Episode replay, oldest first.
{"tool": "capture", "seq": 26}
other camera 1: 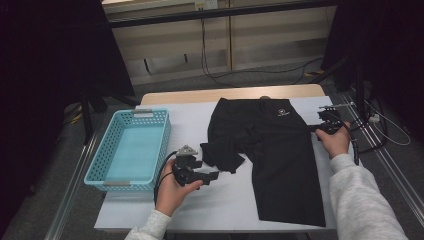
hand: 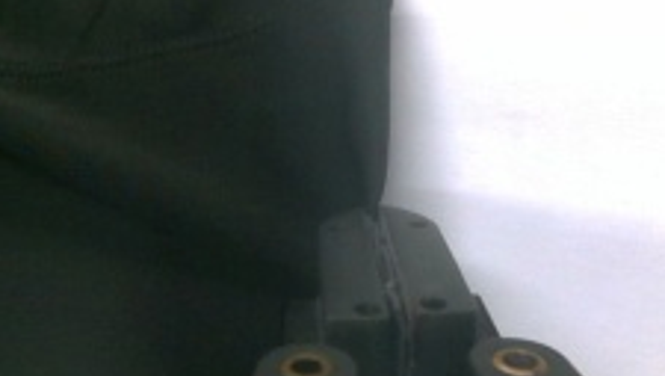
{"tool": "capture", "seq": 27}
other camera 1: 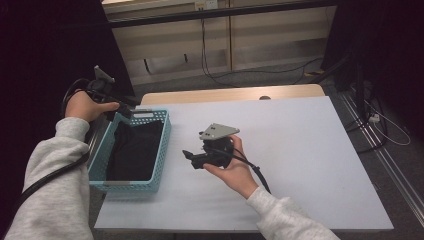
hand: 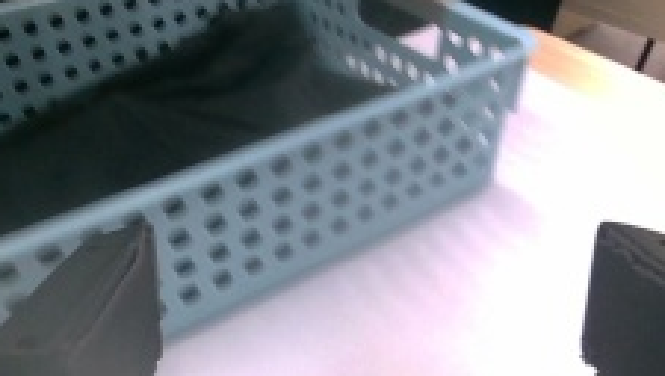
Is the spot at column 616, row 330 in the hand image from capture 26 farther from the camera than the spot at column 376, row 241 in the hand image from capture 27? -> Nope.
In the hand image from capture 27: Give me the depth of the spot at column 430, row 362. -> 10.2 in.
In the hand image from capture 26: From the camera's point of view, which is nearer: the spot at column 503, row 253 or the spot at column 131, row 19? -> The spot at column 503, row 253.
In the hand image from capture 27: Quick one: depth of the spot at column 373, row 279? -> 11.7 in.
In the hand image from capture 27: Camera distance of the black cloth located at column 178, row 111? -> 14.9 in.
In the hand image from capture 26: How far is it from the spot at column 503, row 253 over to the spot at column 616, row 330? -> 1.1 in.
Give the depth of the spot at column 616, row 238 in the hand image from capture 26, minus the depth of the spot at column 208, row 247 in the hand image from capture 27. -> -3.6 in.
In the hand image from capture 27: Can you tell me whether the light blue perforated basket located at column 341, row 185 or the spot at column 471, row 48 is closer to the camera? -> The light blue perforated basket located at column 341, row 185.
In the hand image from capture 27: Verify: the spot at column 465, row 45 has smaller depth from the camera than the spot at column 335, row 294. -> Nope.
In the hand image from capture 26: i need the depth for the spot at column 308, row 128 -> 5.7 in.
